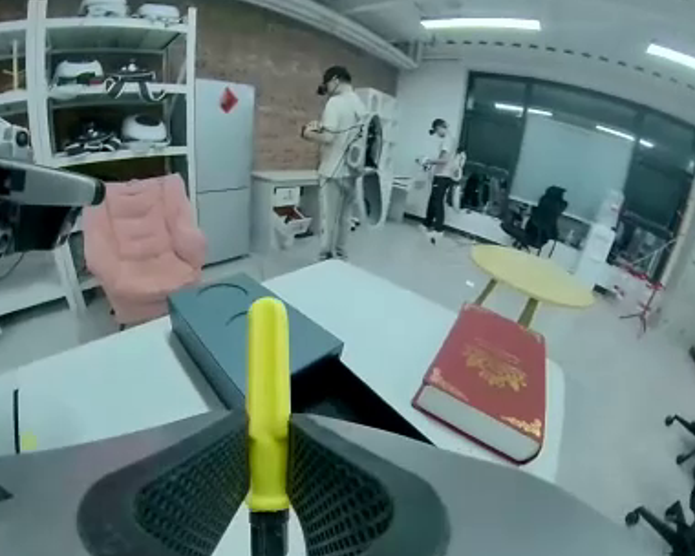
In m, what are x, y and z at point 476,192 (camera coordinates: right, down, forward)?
(2.133, -1.351, 4.478)

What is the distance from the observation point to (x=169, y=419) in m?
0.26

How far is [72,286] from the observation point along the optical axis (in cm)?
127.5

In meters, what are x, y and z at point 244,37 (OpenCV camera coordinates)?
(-0.899, -2.512, 2.200)

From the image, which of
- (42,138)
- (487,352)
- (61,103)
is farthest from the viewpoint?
(61,103)

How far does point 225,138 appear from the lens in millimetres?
1912

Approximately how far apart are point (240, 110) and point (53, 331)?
2.17 metres

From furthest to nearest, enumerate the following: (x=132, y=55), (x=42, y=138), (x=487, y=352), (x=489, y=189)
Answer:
(x=489, y=189) → (x=132, y=55) → (x=42, y=138) → (x=487, y=352)

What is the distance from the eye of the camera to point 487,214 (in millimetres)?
4445

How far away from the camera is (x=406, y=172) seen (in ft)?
15.65

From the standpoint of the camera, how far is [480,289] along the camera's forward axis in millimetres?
2920

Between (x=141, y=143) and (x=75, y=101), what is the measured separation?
76.3 centimetres

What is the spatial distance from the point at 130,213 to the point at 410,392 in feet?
5.78

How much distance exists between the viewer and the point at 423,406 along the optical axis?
36.6 centimetres

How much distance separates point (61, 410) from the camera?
0.670 feet

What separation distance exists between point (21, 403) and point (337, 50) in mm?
4418

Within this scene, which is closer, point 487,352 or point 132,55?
point 487,352

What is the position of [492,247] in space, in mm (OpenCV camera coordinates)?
(776, -156, 1475)

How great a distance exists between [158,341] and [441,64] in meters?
5.39

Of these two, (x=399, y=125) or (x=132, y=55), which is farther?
(x=399, y=125)

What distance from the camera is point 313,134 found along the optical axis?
1955mm

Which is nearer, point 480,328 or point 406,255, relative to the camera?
point 480,328

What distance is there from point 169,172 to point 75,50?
1289 mm
